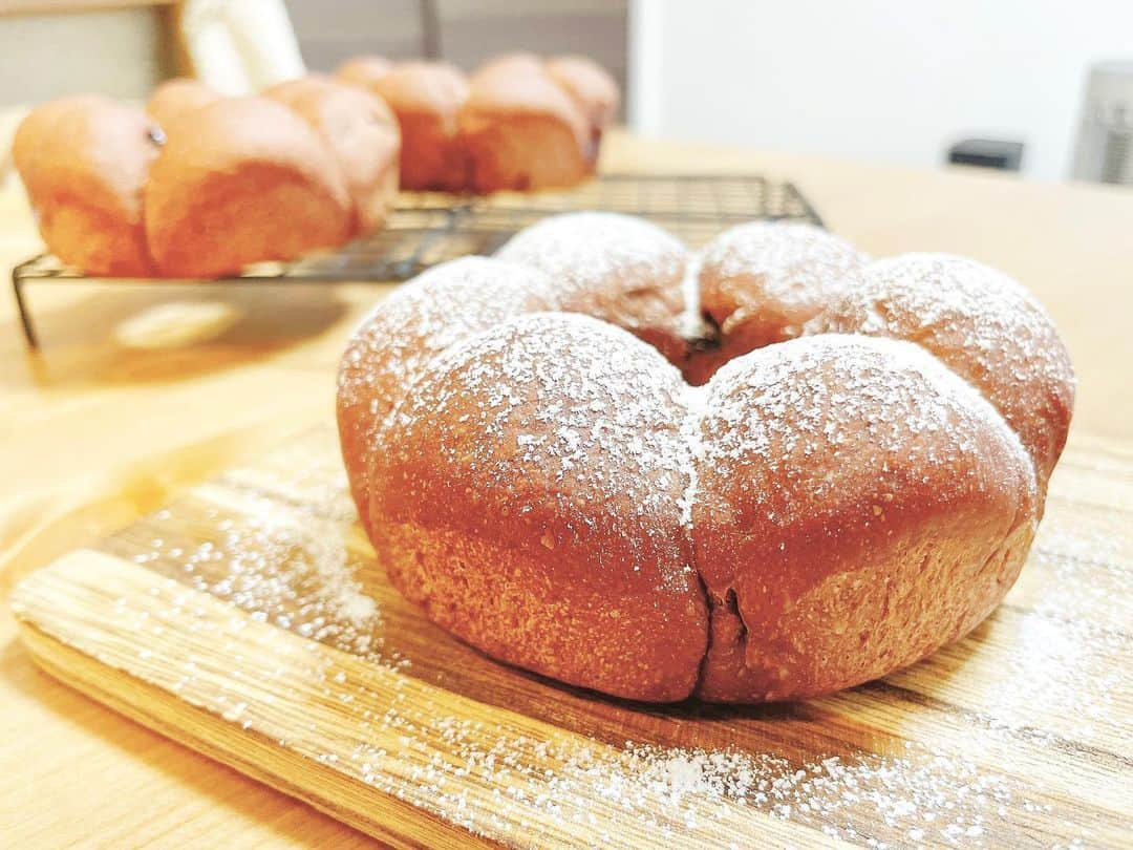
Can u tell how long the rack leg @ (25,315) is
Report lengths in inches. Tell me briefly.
About 1.1 inches, I think.
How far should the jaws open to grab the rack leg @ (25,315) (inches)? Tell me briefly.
Close to 0.2 inches.
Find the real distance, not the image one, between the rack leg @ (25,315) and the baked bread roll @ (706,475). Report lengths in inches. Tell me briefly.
Close to 12.4 inches.
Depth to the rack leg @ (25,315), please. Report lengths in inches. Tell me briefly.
Close to 19.7 inches.
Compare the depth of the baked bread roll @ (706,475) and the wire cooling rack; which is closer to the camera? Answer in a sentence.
The baked bread roll is closest.
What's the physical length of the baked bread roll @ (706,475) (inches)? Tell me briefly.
Estimated 6.2 inches.
